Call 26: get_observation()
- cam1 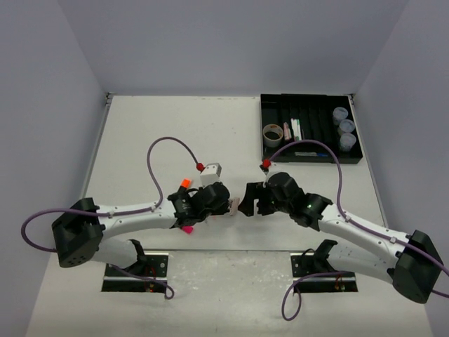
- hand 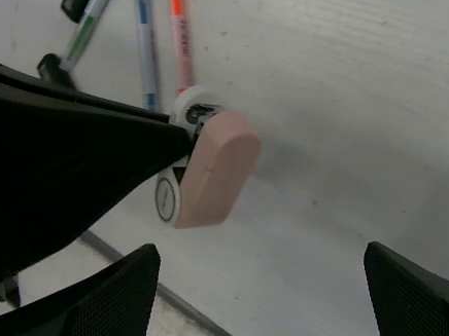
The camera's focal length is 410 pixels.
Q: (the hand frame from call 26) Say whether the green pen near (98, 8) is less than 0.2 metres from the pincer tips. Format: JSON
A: {"result": false}
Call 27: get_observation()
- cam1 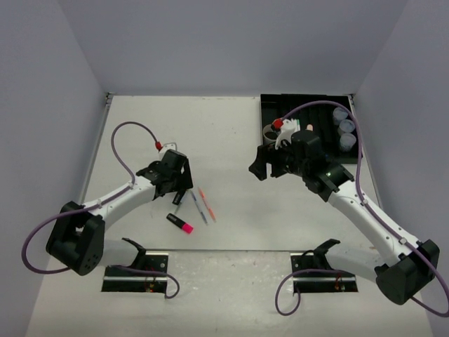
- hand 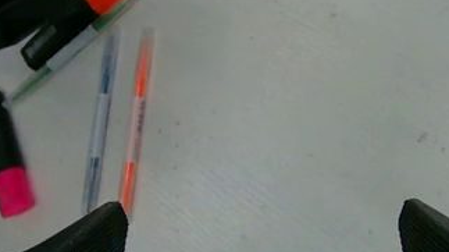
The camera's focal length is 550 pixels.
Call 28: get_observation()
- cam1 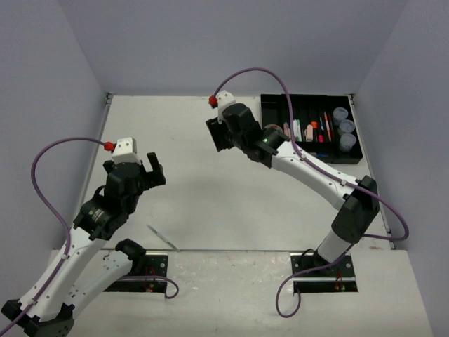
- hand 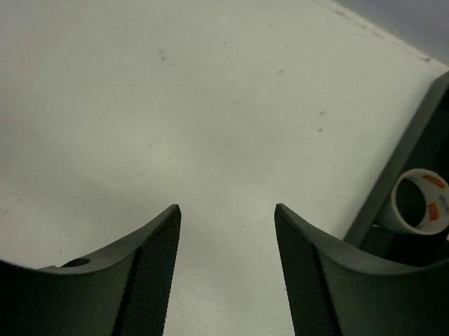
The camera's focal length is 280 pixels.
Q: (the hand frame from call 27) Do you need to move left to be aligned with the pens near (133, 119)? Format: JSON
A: {"result": true}
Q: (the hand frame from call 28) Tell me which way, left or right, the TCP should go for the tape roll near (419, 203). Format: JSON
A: {"result": "right"}
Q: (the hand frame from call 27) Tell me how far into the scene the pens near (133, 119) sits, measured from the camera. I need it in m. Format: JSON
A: {"result_m": 0.397}
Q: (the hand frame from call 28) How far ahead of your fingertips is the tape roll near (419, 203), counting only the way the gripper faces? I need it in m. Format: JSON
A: {"result_m": 0.133}
